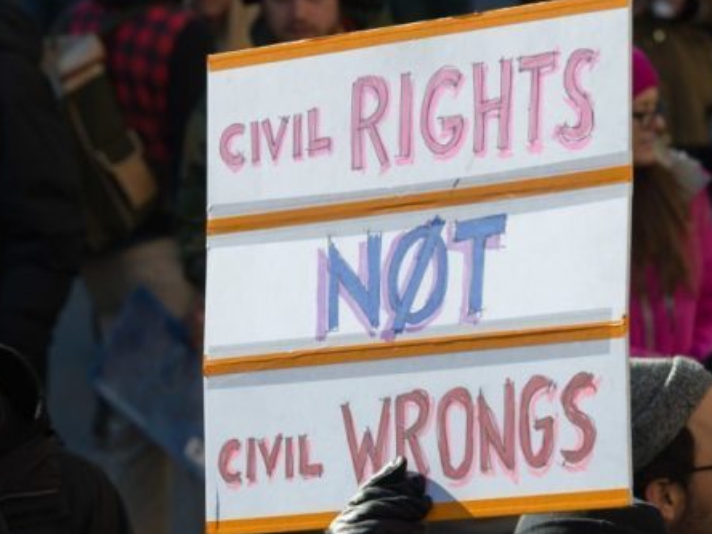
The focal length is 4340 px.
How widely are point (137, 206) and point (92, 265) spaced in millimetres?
367

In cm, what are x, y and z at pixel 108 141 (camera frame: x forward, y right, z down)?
(1327, -76, -38)

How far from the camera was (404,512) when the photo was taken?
6059mm

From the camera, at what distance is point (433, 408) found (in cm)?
631

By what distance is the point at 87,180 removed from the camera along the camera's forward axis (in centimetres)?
1318

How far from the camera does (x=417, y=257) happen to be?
6.45 meters

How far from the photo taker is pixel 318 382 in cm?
652

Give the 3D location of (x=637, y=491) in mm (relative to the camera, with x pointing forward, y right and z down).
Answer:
(7811, 506, 404)

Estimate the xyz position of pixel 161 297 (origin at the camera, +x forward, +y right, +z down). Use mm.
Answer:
(13537, -608, 95)

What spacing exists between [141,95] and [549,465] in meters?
7.53

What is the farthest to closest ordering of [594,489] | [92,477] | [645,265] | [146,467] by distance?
[146,467] → [645,265] → [92,477] → [594,489]

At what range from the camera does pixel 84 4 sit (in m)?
14.1

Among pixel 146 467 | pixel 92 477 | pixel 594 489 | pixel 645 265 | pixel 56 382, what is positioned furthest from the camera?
pixel 56 382

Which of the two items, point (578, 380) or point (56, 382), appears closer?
point (578, 380)

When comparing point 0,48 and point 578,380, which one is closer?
point 578,380

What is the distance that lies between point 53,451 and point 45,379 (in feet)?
14.5

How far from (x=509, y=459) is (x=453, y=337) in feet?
0.79

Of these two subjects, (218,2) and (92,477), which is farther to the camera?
(218,2)

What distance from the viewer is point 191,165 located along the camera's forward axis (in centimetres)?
1262

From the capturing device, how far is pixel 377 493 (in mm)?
6117

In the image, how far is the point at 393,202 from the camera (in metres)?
6.53

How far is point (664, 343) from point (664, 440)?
302cm

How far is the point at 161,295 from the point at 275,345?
697 centimetres
